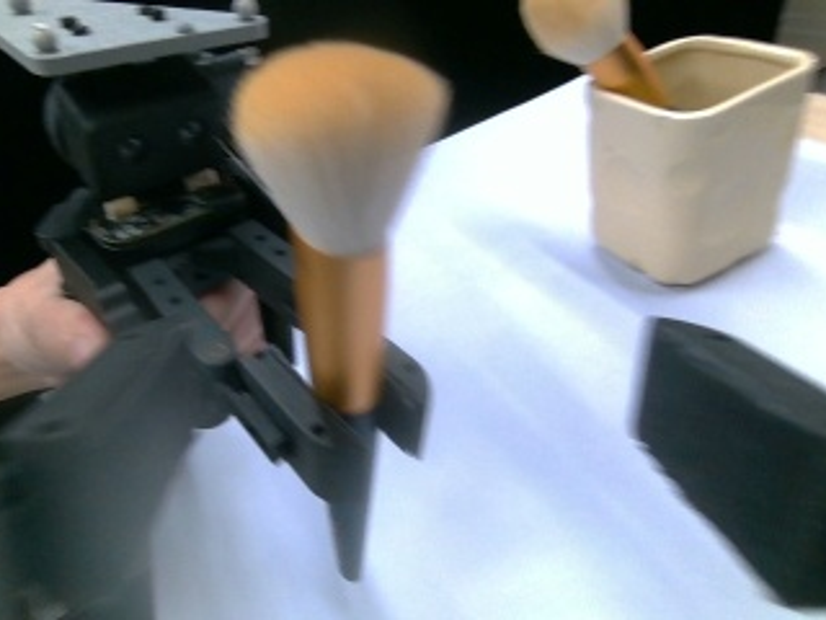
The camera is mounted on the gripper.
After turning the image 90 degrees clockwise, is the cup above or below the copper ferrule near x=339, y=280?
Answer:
below
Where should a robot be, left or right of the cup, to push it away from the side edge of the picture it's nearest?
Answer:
right
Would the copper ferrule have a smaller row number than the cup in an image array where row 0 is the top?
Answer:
no
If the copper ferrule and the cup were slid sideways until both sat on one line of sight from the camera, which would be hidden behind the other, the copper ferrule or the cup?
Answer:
the cup
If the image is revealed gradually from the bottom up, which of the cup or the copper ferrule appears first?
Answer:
the copper ferrule
